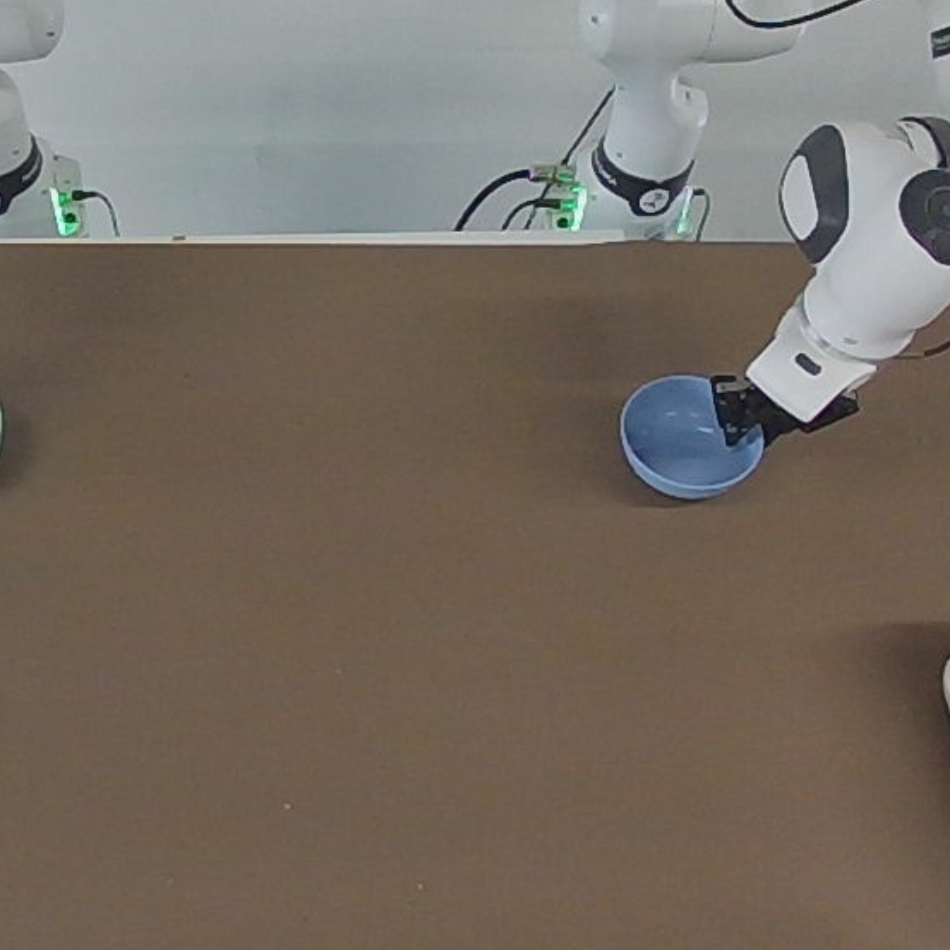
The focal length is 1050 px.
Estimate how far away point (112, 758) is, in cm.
88.6
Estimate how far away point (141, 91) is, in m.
1.783
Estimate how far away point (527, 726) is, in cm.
91.1
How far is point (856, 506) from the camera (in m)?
1.048
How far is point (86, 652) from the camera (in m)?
0.942
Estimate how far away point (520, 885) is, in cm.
83.6
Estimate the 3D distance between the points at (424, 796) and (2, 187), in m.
0.866
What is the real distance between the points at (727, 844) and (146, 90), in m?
1.455
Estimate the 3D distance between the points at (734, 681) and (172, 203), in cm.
142.1
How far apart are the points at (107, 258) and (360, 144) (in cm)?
83.3
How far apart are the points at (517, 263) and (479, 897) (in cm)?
71.3
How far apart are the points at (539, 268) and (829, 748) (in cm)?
60.2
